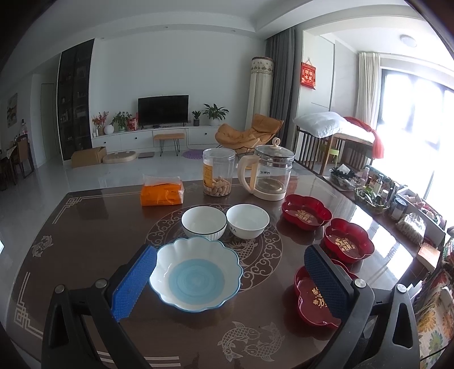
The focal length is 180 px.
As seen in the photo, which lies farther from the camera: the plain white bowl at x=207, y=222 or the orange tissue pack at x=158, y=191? the orange tissue pack
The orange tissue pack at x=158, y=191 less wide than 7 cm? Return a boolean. false
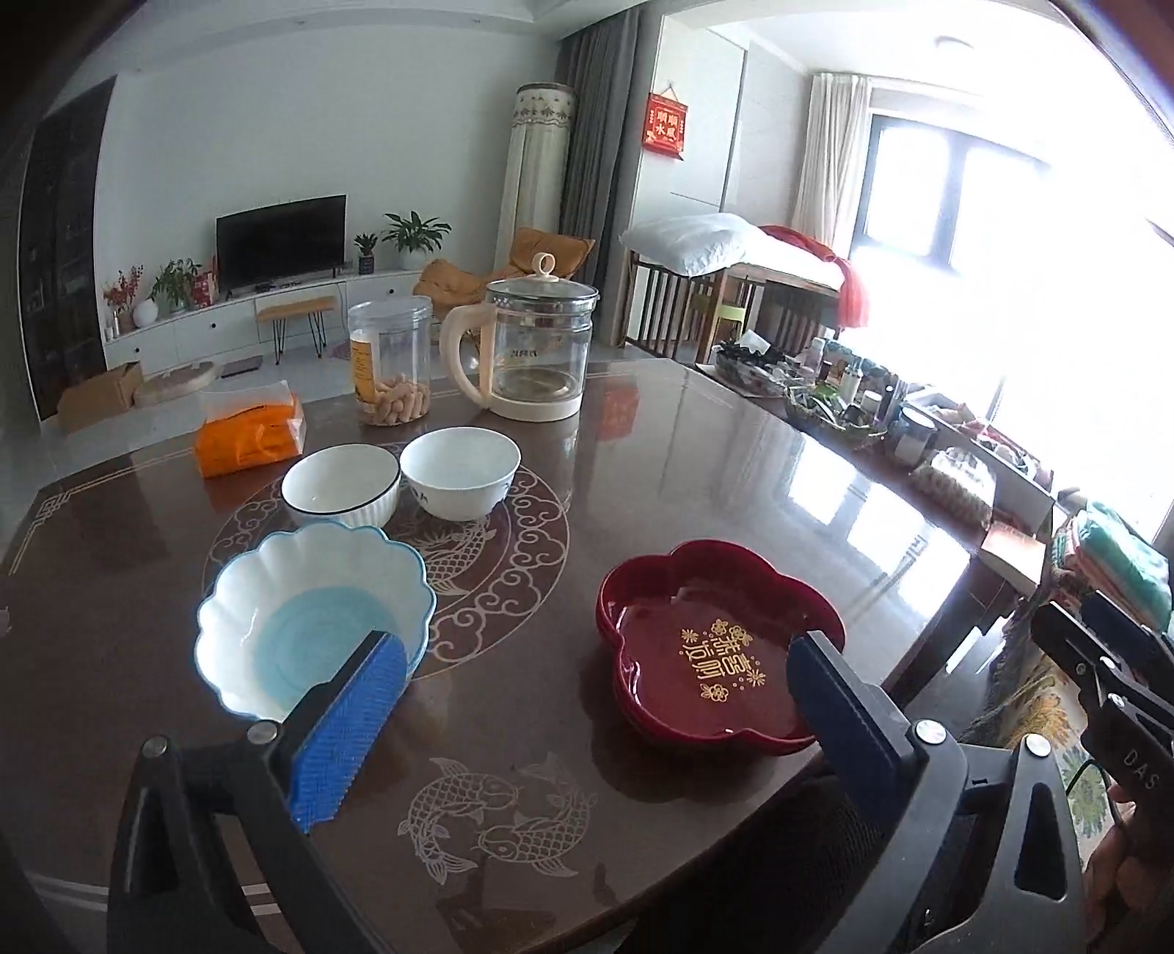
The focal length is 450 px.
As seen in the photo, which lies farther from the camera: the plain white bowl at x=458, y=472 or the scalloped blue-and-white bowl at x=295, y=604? the plain white bowl
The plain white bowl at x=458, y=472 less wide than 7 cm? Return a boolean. false
